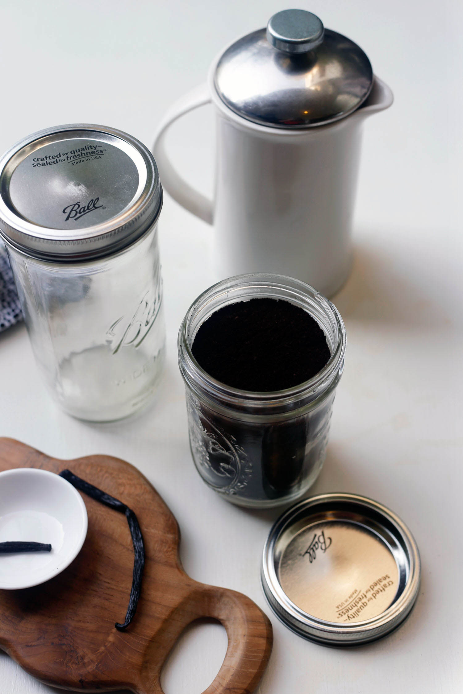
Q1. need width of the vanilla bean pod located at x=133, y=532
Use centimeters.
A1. I'd estimate 0.6 centimeters.

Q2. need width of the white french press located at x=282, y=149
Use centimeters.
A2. I'd estimate 16.1 centimeters.

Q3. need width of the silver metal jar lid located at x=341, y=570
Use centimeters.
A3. I'd estimate 9.3 centimeters.

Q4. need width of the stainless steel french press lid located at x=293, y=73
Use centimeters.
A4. I'd estimate 9.4 centimeters.

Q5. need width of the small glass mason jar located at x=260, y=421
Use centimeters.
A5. I'd estimate 8.2 centimeters.

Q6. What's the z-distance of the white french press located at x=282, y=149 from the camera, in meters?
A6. 0.655 meters.

